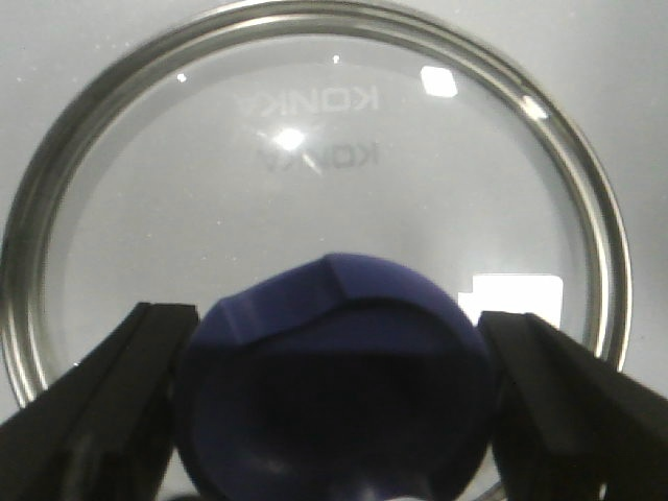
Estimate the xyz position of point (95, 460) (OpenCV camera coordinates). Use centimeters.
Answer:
(-3.2, 3.1, 7.0)

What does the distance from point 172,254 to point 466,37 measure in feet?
0.327

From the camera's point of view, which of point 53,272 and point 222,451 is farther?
point 53,272

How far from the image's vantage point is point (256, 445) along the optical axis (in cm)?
8.8

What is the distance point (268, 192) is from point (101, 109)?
0.159ft

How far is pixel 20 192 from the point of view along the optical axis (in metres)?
0.136

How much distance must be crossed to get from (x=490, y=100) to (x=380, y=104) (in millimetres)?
30

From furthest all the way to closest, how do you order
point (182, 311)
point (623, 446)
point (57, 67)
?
point (57, 67) > point (182, 311) > point (623, 446)

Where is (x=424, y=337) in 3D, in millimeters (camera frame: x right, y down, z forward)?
(15, 18, 87)

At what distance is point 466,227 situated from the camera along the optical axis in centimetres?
15.0

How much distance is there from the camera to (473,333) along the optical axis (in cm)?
8.9

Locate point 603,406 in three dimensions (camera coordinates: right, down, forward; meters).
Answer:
(0.040, 0.026, 0.077)

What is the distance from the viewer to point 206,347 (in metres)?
0.085

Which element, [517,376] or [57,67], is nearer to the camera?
[517,376]

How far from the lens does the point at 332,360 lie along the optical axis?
0.086 meters

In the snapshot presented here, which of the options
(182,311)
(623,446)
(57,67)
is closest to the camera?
(623,446)

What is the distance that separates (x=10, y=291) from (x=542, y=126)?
152 mm

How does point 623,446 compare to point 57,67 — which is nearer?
point 623,446

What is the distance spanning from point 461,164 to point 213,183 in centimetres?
7.0

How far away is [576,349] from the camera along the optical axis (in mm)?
90

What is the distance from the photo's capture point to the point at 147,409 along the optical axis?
0.079 meters

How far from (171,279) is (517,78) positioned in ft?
0.362

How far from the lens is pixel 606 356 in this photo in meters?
0.155
